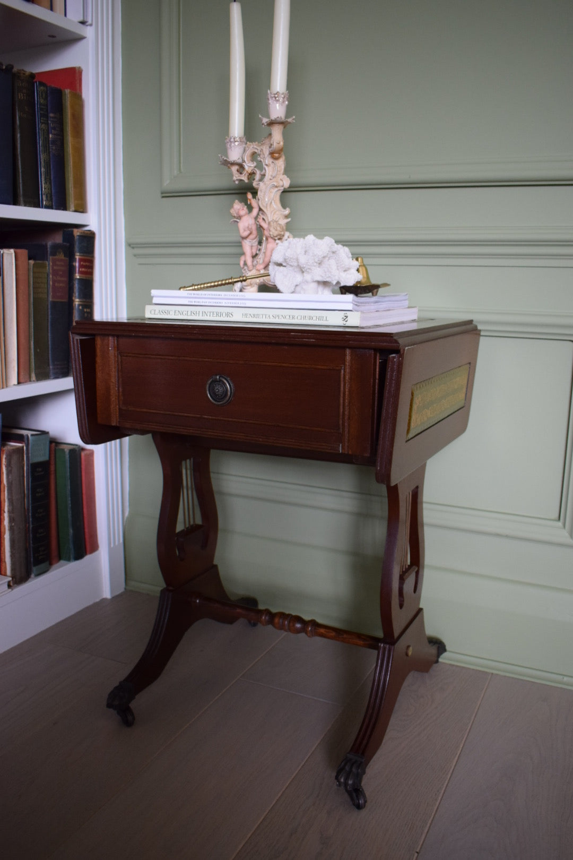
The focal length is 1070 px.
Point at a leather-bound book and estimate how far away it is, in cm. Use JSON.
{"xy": [24, 139], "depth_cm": 147.8}
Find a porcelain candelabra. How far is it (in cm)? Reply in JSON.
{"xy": [266, 187], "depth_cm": 134.2}
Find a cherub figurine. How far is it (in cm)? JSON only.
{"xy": [246, 230], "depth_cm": 136.5}
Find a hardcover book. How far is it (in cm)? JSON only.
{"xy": [279, 315], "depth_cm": 120.7}
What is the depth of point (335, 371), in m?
1.141
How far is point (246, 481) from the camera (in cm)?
162.6
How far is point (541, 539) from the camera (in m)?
1.433
